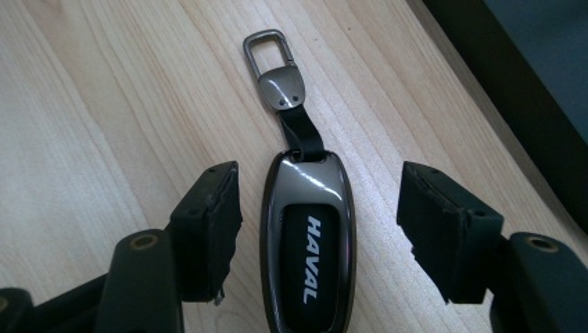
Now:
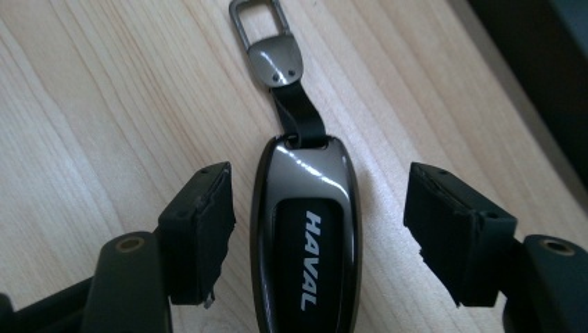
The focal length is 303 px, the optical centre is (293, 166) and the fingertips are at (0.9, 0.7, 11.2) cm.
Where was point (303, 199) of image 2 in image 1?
[305, 205]
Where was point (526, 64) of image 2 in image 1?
[498, 89]
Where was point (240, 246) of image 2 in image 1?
[251, 247]
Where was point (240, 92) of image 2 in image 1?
[252, 114]
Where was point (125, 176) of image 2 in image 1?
[153, 186]
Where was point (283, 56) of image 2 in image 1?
[289, 83]
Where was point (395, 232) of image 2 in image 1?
[387, 236]
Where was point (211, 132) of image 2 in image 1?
[226, 148]
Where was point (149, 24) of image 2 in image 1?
[176, 58]
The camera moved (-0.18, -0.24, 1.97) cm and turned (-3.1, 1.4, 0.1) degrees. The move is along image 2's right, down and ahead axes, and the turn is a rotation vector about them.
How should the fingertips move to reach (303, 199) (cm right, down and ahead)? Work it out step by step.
Match in image 1: (305, 205)
Lens distortion: small
Without the rotation = (305, 205) rotated by (3.1, -1.4, -0.1) degrees = (298, 188)
Parallax in y = 188 − 199 = -11 px
Pixels from centre = 188 − 166 = 22 px
Depth = (focal length × move down − pixels from centre × move ahead) / parallax = (303 × (-0.24) − 22 × 1.97) / (-11) = (-72.72 − 43.34) / (-11) = -116.06 / (-11) = 10.6 cm
Right of the camera = (x − centre x) × depth / focal length = (303 − 293) × 10.6 / 303 = 0.3 cm
Down from the camera = (y − centre y) × depth / focal length = (199 − 166) × 10.6 / 303 = 1.2 cm
Offset = (right, down, depth) − fingertips = (0.3, 1.2, 10.6) − (0.9, 0.7, 11.2) = (-0.6, 0.5, -0.6) cm
Between the fingers? yes
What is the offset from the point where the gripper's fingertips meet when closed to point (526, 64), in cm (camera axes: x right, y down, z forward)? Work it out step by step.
Match in image 1: (498, 89)
Lens distortion: small
Without the rotation = (498, 89) rotated by (3.1, -1.4, -0.1) degrees = (490, 72)
Parallax in x = 490 − 526 = -36 px
Pixels from centre = 490 − 293 = 197 px
Depth = (focal length × move right − pixels from centre × move ahead) / parallax = (303 × (-0.18) − 197 × 1.97) / (-36) = (-54.54 − 388.09) / (-36) = -442.63 / (-36) = 12.3 cm
Right of the camera ≈ 9.6 cm
Down from the camera ≈ -4.2 cm
Offset = (right, down, depth) − fingertips = (9.6, -4.2, 12.3) − (0.9, 0.7, 11.2) = (8.7, -4.9, 1.1) cm
Between the fingers? no
